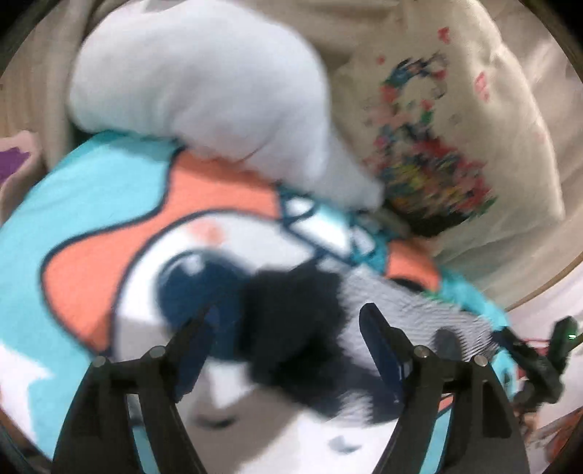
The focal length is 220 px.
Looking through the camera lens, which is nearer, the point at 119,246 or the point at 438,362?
the point at 438,362

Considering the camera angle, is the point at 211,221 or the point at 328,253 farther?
the point at 328,253

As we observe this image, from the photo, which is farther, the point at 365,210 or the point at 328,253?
the point at 365,210

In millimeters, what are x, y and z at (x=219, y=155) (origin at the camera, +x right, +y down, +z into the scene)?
(-75, -94, 215)

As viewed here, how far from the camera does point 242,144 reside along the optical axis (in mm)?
194

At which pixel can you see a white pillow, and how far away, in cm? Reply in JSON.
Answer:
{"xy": [204, 87], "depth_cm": 14.0}

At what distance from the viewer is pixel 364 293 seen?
0.764 ft

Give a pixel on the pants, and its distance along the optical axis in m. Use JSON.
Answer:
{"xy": [299, 321], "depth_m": 0.187}

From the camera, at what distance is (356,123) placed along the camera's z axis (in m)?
0.215

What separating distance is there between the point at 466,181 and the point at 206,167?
0.300 meters

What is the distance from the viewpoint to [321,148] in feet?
0.687

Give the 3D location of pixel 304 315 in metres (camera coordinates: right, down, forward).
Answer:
(0.013, 0.063, 0.192)

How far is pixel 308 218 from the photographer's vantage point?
0.865 feet

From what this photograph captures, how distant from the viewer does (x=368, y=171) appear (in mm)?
250

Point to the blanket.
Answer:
(91, 204)

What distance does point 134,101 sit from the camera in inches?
5.38

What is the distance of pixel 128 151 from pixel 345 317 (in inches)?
12.21

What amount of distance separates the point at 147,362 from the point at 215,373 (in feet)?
0.298

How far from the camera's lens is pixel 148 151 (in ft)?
0.702
